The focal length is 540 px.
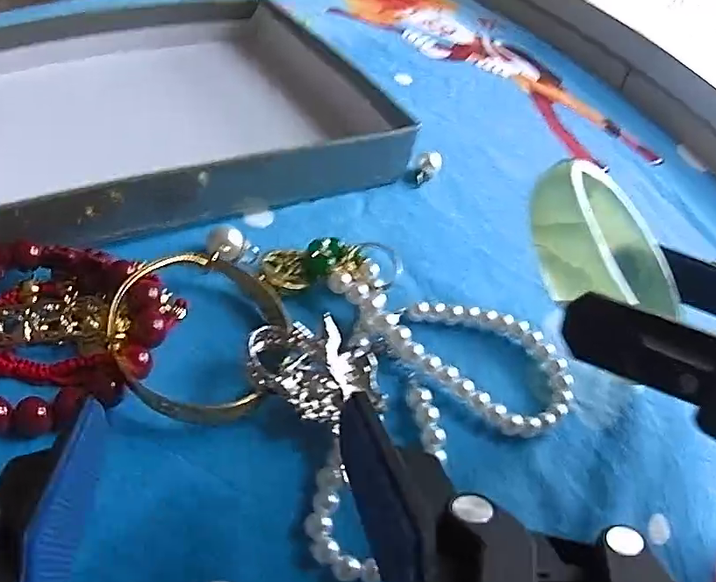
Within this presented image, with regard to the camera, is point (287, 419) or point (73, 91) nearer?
point (287, 419)

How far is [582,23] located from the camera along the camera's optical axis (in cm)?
49.9

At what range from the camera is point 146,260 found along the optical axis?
0.188 meters

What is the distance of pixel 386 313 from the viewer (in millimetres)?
191

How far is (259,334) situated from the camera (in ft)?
0.552

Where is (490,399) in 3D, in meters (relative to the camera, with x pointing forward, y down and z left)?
(0.182, 0.037, -0.047)

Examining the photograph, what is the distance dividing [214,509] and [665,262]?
0.180m

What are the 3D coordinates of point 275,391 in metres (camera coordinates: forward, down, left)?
(0.163, 0.031, 0.025)

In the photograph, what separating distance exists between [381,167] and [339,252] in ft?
0.204

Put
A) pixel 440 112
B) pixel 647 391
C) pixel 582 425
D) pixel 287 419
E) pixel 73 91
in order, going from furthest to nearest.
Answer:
pixel 440 112 > pixel 73 91 > pixel 647 391 > pixel 582 425 > pixel 287 419

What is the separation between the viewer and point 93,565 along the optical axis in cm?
11.6

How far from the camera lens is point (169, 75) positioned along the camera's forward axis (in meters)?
0.277

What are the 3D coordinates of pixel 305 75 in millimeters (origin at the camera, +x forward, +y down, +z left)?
(295, -124, 26)

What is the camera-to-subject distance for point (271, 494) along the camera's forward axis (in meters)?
0.145

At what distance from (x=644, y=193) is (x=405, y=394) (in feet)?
0.865

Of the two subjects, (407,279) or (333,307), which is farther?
(407,279)

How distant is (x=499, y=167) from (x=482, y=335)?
130 millimetres

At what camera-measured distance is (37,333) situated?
0.494 ft

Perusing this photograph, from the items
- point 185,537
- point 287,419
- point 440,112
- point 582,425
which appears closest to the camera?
point 185,537

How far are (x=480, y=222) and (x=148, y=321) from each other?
0.165 m

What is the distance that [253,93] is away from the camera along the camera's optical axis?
0.923ft

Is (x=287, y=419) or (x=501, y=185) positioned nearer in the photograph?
(x=287, y=419)

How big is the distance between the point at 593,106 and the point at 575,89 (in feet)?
0.090
